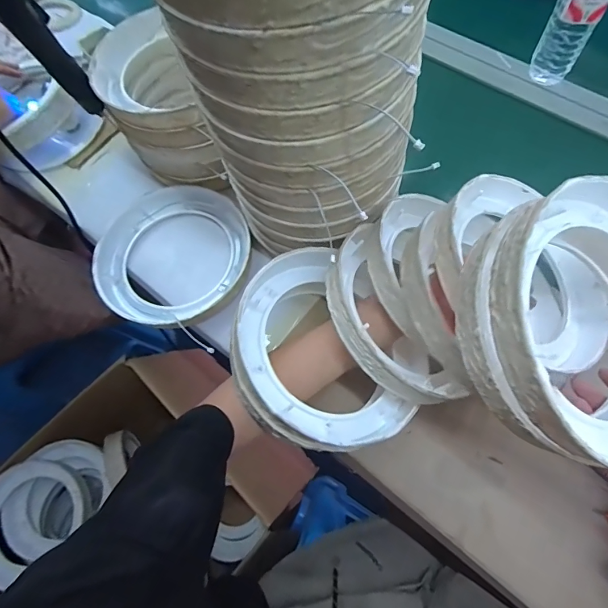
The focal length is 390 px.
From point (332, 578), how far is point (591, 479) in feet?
1.122

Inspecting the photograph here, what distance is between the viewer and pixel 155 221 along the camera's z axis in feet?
1.989

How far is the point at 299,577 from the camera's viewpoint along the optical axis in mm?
538

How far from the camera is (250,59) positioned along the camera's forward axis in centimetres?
25.9

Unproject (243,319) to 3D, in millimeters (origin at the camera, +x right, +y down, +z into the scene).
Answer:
(-63, 15, 416)

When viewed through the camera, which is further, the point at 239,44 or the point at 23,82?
the point at 23,82

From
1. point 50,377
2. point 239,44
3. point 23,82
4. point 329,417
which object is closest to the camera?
point 239,44

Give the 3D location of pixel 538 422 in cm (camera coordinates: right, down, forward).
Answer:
(16.1, 8.1, 26.1)

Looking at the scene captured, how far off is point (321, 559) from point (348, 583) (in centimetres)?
5.3

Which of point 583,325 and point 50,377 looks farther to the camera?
point 50,377

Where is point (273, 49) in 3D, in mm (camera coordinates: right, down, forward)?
(-20, -167, 249)

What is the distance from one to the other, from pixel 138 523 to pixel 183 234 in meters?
0.414

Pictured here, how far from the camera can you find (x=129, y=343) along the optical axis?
1.195 metres

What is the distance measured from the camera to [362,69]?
27.4 cm

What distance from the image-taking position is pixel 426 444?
1.497 ft

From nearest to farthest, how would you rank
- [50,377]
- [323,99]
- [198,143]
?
1. [323,99]
2. [198,143]
3. [50,377]

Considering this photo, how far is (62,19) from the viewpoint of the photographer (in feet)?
2.698

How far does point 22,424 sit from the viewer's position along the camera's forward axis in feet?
4.361

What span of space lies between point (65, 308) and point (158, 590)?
0.689m

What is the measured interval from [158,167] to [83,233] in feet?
0.596

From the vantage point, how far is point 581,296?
1.425 feet

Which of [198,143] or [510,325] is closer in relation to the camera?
[510,325]

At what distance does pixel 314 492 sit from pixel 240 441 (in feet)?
2.464
